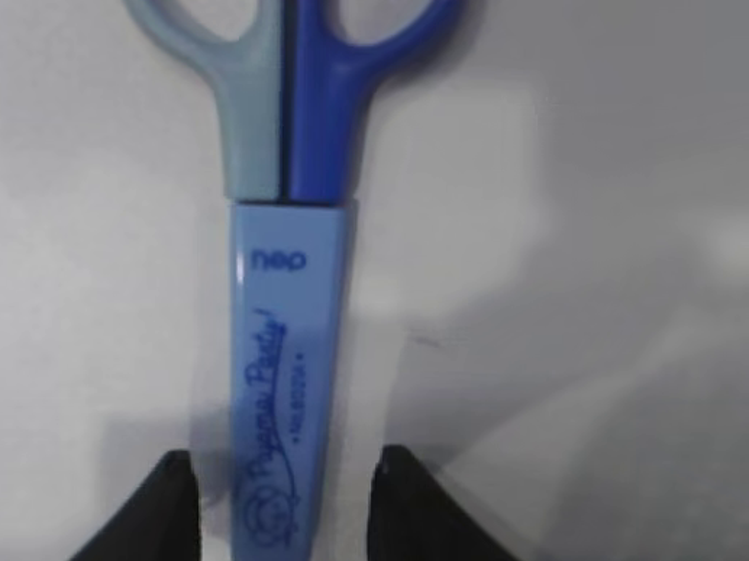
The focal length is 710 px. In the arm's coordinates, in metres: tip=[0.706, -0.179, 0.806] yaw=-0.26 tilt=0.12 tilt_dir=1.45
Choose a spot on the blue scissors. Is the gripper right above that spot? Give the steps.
Blue scissors: at (293, 89)
Spot straight below the gripper: (281, 466)
Offset right in the picture ~ 0.002 m
Offset up in the picture ~ 0.062 m
Picture right, in the arm's axes = (cos(yaw), sin(yaw)) = (cos(-0.26), sin(-0.26)) = (0.966, -0.257)
Picture up, in the arm's axes = (-sin(yaw), cos(yaw)) = (0.257, 0.966)
Move = offset right * picture right + offset up * picture up = 0.002 * (0.966, -0.257) + 0.062 * (0.257, 0.966) = (0.018, 0.059) m
Target = tip + move = (0.706, -0.179) + (0.018, 0.059) = (0.724, -0.120) m
Length of the move = sqrt(0.018**2 + 0.059**2) = 0.062 m
Lined up (within 0.02 m)? 0.062 >= 0.02, so no
